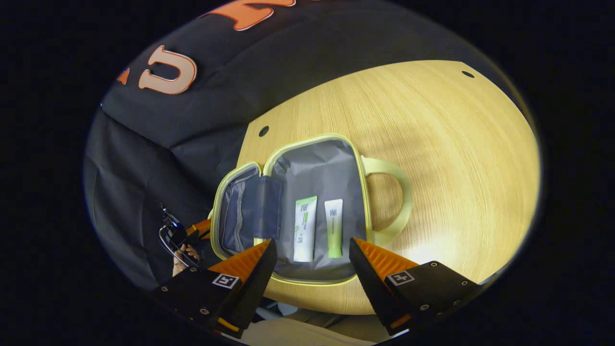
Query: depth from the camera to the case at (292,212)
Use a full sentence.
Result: The range from the camera to the case at (292,212) is 35.8 cm.
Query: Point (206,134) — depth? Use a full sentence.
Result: Seen from the camera, point (206,134) lies at a depth of 56.4 cm.
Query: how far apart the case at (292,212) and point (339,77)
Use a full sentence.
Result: The segment joining the case at (292,212) and point (339,77) has a length of 56.4 cm.
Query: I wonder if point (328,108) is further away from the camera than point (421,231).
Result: Yep
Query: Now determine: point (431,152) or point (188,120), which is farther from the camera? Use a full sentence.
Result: Comparing point (431,152) with point (188,120), the object at greater depth is point (188,120).
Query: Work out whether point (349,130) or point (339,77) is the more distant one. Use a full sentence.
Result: Depth comparison of point (349,130) and point (339,77): the farther is point (339,77).
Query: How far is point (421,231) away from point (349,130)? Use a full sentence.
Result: In the real scene, point (421,231) and point (349,130) are separated by 30.8 cm, point to point.
